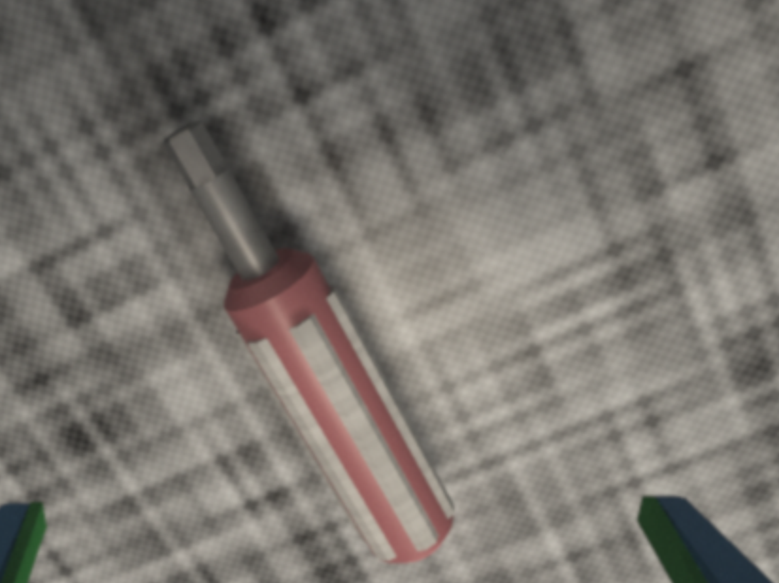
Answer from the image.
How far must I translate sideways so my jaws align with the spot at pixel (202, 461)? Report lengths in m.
0.026 meters to the left.
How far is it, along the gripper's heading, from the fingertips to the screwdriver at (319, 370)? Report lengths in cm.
4.0 centimeters.
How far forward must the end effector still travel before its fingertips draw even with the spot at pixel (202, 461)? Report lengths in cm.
6.1 centimeters.
